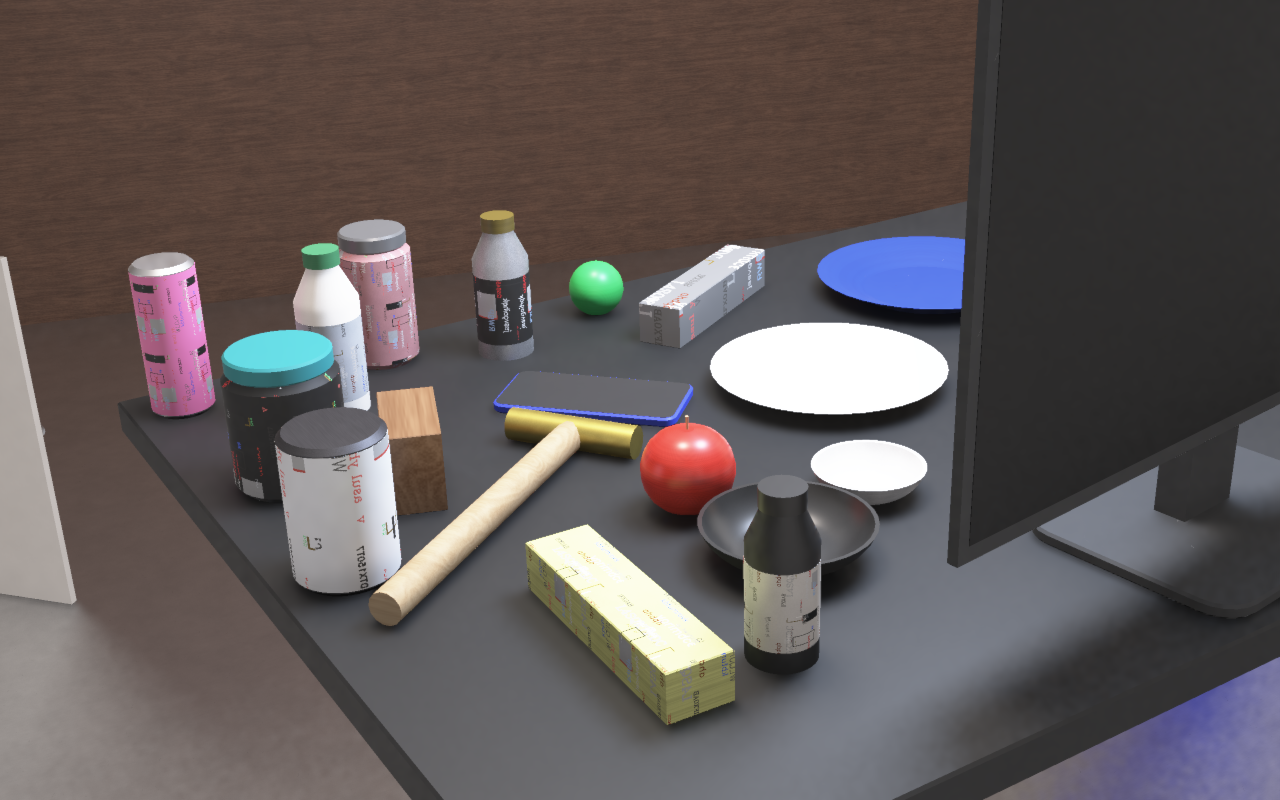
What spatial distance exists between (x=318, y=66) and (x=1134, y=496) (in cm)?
339.5

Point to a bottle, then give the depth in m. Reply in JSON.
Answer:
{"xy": [334, 318], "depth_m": 1.281}

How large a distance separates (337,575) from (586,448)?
0.262m

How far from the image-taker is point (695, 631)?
93.2 cm

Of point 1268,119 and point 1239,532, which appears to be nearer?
point 1268,119

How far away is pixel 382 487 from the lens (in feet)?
3.405

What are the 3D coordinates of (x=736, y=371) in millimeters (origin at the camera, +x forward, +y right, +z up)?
(1355, 84, 25)

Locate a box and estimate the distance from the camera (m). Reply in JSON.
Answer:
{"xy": [631, 624], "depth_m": 0.942}

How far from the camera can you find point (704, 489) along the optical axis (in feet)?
3.640

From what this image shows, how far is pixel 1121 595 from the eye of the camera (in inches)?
40.26

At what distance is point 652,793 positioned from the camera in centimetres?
85.1

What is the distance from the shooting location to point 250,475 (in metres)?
1.171

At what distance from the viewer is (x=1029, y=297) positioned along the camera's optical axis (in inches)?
34.47

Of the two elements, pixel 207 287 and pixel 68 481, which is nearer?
pixel 68 481

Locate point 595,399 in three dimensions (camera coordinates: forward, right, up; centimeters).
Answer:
(131.9, -3.8, 0.0)

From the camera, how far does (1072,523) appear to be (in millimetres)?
1093

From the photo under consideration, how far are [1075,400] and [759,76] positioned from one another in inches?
145.00

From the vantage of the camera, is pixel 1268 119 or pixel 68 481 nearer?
pixel 1268 119

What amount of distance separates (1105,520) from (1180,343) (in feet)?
0.519
